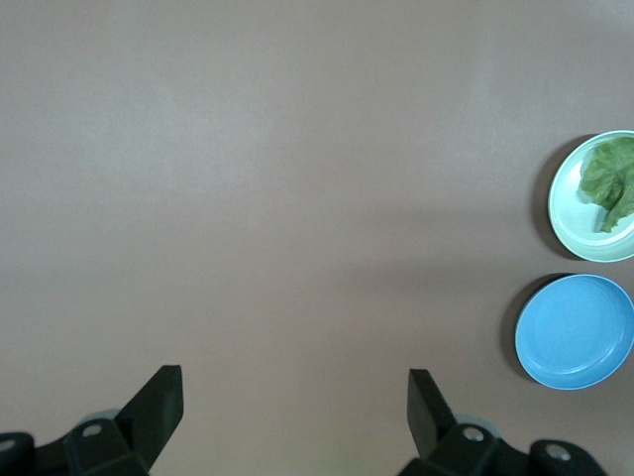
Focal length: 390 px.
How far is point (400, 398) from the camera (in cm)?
63.7
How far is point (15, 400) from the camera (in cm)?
61.0
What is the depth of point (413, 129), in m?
0.57
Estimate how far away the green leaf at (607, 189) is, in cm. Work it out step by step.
True size ≈ 13.7 cm
Edge pixels: (607, 141), (607, 231)
Apparent size = 231 − 141 = 90 px
Depth = focal length × true size / apparent size = 390 × 13.7 / 90 = 59.4 cm
